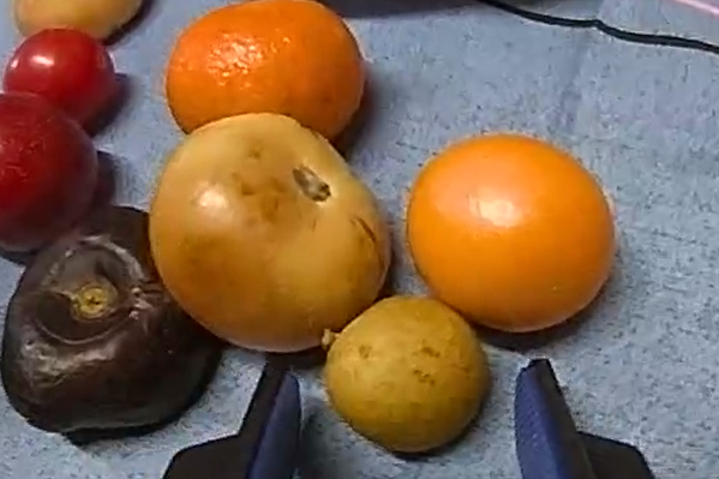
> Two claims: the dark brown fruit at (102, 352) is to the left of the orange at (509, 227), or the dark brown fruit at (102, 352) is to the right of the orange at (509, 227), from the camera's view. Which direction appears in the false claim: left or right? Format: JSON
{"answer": "right"}
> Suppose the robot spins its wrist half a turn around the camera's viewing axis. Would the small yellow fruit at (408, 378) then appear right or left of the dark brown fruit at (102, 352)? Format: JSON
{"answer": "left"}
